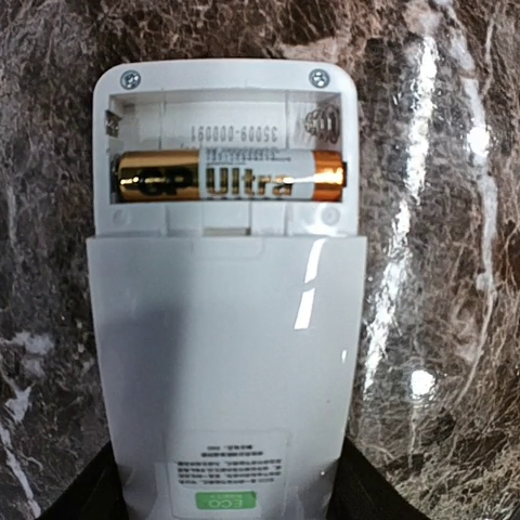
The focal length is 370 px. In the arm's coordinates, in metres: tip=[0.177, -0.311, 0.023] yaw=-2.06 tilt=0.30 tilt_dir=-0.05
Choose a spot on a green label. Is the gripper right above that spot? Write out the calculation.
Green label: at (244, 498)
Going straight down, the gripper lands at: (228, 458)
Error right in the picture ≈ 0.007 m
Error up in the picture ≈ 0.000 m
Picture right, in the arm's axes = (cos(yaw), sin(yaw)) = (cos(-2.06), sin(-2.06)) = (-0.470, -0.883)
Picture up, in the arm's axes = (-sin(yaw), cos(yaw)) = (0.883, -0.470)
Move = error right × picture right + error up × picture up = 0.007 × (-0.470, -0.883) + 0.000 × (0.883, -0.470) = (-0.003, -0.006) m
Target = tip + move = (0.177, -0.311) + (-0.003, -0.006) = (0.174, -0.317) m
Distance to move = √((-0.003)² + (-0.006)²) = 0.007 m
Lined up (within 0.02 m)? 0.007 < 0.02, so yes
